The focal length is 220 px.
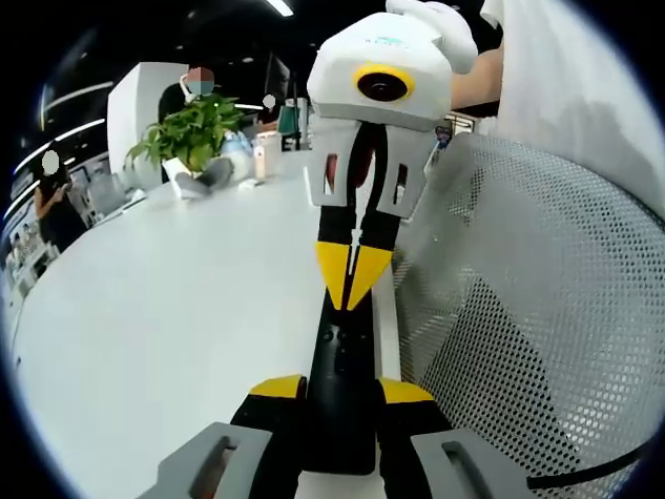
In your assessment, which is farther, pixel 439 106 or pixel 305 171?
pixel 305 171

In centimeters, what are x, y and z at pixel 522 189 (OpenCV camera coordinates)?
(14.7, -5.2, 12.2)

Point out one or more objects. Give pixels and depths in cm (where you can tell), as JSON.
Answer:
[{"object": "white table", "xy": [153, 333]}, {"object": "mesh basket", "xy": [532, 312]}, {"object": "black remote control", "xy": [340, 365], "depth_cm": 10.9}]

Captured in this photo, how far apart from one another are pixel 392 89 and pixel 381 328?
0.150 metres

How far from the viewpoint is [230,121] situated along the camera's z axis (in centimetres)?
52.3

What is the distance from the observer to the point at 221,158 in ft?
1.835

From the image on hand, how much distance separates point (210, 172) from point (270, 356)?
59.8 centimetres

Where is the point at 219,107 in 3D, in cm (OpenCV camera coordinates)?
(-34.4, -43.4, 50.6)

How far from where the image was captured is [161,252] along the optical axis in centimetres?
26.8

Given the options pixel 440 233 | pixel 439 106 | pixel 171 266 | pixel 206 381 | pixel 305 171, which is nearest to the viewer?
pixel 439 106

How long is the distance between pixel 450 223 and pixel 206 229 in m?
0.350

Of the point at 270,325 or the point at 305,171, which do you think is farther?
the point at 305,171

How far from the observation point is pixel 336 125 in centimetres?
12.2

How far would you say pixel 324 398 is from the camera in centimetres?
9.0

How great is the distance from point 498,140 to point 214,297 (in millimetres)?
312

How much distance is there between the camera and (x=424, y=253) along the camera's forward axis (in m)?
0.221

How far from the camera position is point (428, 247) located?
22.0 cm

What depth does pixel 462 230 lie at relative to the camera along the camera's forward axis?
0.183 metres
